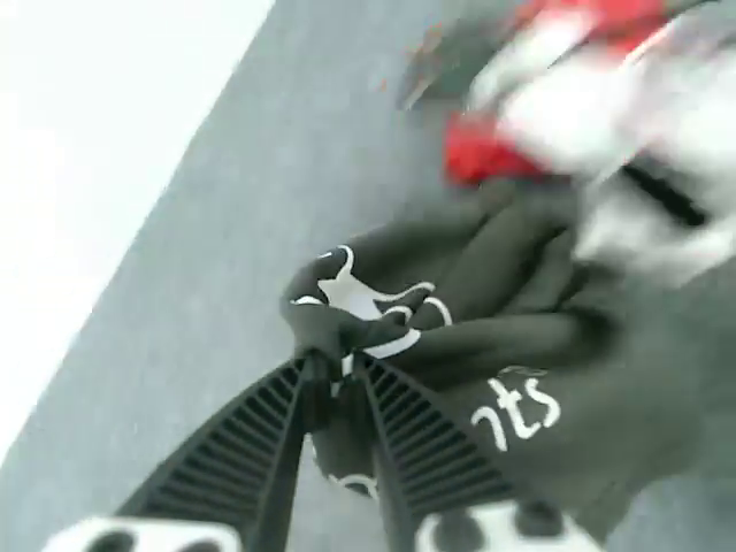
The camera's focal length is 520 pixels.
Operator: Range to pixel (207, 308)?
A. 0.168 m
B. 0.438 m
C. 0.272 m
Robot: B. 0.438 m
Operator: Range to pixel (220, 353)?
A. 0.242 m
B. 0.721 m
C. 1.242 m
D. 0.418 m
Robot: D. 0.418 m
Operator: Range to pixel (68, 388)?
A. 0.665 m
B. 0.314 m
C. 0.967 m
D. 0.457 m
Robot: D. 0.457 m
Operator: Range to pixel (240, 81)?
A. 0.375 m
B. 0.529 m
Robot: B. 0.529 m
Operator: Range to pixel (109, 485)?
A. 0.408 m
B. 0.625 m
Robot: A. 0.408 m
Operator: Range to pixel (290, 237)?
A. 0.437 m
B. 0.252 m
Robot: A. 0.437 m
